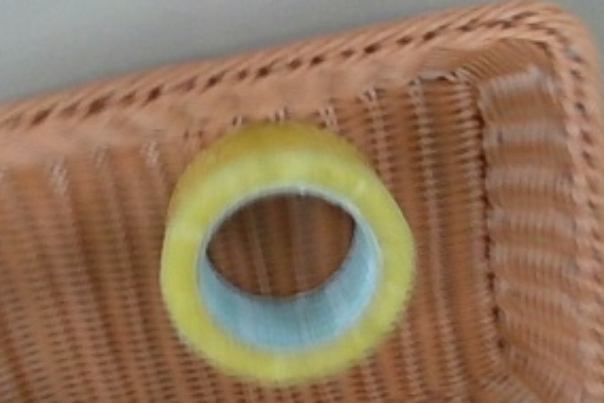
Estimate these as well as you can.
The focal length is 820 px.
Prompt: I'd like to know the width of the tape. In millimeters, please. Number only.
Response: 112

